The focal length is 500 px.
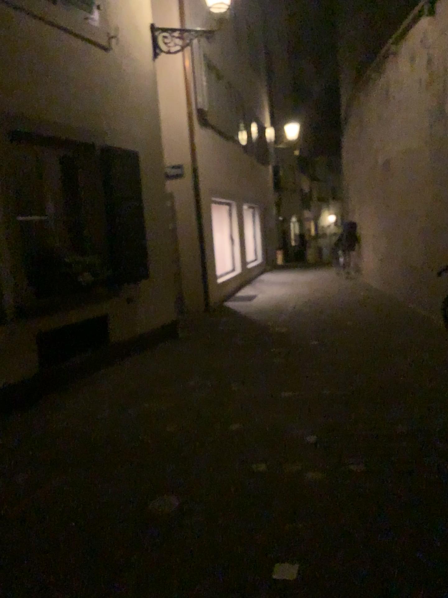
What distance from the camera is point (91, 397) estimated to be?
4.57 m

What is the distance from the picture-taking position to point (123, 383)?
16.2 feet

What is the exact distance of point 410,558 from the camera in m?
2.24

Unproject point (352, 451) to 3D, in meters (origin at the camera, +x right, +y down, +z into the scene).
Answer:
(0.83, 1.02, 3.25)

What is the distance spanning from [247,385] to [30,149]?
2.99 metres

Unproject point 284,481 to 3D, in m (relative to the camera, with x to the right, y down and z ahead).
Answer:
(0.36, 1.11, 2.98)

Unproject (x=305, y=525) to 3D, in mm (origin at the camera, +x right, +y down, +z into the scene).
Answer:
(412, 1162, 2518)

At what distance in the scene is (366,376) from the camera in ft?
15.4

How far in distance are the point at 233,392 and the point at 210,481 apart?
5.18 feet

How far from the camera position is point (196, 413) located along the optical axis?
13.7 feet

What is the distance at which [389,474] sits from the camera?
2918 mm

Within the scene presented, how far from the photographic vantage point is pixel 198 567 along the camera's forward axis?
2.30 metres

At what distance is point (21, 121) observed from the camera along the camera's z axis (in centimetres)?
461

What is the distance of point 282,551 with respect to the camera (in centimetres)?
233

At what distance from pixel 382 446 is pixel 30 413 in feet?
9.24

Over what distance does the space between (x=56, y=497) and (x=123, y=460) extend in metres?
0.55
